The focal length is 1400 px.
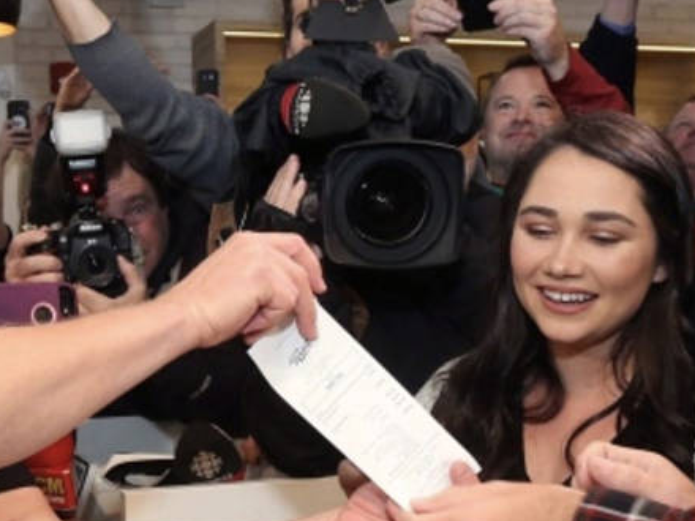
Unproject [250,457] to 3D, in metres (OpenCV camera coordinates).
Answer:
(-0.17, 0.35, 2.47)

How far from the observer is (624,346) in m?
1.79

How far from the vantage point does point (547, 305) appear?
1.75 meters

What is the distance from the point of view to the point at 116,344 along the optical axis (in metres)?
1.13

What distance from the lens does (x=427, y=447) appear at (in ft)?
3.99

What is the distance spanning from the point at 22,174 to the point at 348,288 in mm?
3107

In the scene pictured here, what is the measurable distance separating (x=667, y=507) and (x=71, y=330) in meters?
0.49

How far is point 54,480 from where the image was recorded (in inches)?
74.8

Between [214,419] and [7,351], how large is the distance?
1.50 meters

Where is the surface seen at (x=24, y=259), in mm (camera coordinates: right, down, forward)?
(-541, 0, 2360)

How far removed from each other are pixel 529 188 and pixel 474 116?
17 cm

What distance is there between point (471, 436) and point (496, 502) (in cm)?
62

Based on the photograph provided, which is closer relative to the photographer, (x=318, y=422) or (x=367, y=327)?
(x=318, y=422)

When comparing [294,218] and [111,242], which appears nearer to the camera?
[294,218]

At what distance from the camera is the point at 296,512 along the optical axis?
1.86 metres

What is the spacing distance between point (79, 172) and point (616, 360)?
978 mm

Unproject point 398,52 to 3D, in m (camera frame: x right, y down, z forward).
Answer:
(0.07, -0.30, 2.01)

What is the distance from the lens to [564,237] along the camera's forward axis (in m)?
1.75

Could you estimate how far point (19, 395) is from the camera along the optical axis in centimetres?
107

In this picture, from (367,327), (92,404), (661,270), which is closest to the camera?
(92,404)

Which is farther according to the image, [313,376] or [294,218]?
[294,218]

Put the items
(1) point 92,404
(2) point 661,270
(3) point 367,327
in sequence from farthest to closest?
1. (3) point 367,327
2. (2) point 661,270
3. (1) point 92,404

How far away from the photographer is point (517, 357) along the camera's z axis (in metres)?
1.83
